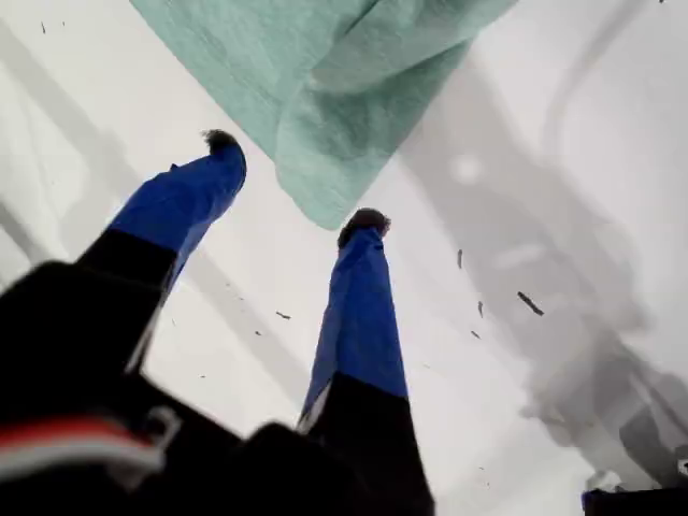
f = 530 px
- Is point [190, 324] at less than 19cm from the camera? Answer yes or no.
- no
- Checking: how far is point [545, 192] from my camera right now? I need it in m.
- About 0.231m.
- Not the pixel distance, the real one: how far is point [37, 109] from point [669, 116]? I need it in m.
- roughly 0.370m
